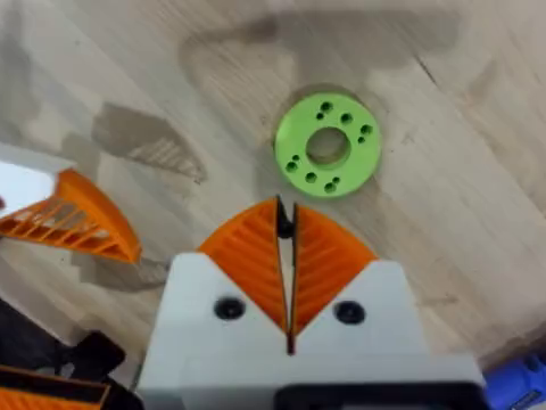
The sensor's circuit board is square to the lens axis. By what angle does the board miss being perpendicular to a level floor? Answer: roughly 68°
